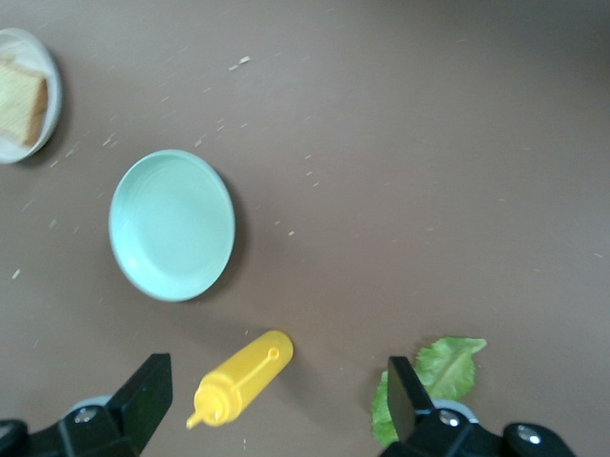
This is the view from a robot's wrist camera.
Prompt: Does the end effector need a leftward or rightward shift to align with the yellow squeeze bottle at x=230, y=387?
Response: Left, I think.

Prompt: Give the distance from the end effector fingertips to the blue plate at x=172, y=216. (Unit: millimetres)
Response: That's about 392 millimetres.

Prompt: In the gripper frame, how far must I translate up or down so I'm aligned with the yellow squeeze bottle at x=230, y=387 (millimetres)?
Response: Should be 105 millimetres down.

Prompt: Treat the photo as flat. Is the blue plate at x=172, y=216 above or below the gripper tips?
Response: The blue plate at x=172, y=216 appears above the gripper tips in the photo.

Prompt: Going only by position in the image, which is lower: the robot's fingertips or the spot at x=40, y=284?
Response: In the image, the robot's fingertips appear lower than the spot at x=40, y=284.

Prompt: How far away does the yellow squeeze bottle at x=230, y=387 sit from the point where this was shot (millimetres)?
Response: Roughly 339 millimetres.

